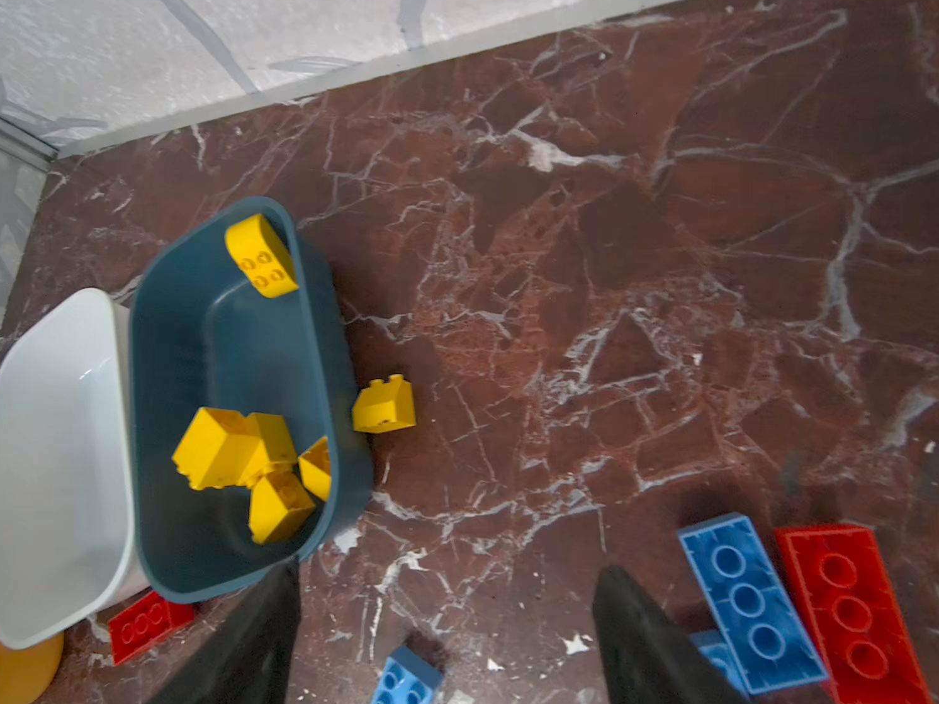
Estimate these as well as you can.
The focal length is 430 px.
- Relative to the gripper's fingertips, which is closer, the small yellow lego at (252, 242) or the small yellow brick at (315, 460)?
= small yellow brick
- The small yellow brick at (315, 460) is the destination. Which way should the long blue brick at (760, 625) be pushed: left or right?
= left
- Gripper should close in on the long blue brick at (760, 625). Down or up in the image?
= down
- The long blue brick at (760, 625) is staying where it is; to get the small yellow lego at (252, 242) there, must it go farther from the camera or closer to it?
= closer
